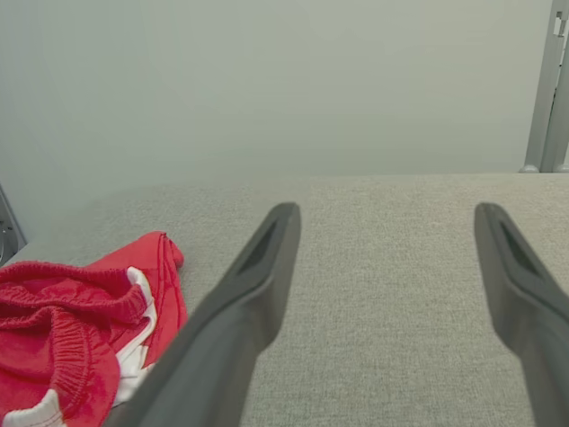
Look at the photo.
Find the depth of the spot at pixel 18,121.
A: 3470 mm B: 825 mm C: 1692 mm

B: 825 mm

Where along the depth axis is the spot at pixel 457,413, counting from the camera?
A: 335 mm B: 216 mm

B: 216 mm

Give the depth of the spot at pixel 178,229 relative to the camera.
A: 717 mm B: 408 mm

B: 408 mm

I want to know how far the spot at pixel 479,181 is from the camera.
A: 423 mm B: 716 mm

A: 423 mm

What's the camera depth reading for the spot at pixel 32,140?
A: 1563 mm B: 840 mm C: 451 mm

B: 840 mm

depth check: the spot at pixel 45,13 vs the spot at pixel 176,382, which is farther
A: the spot at pixel 45,13 B: the spot at pixel 176,382

A: the spot at pixel 45,13

Based on this photo, what's the distance between the spot at pixel 32,140 and the spot at pixel 176,382?
A: 460 mm B: 892 mm

B: 892 mm

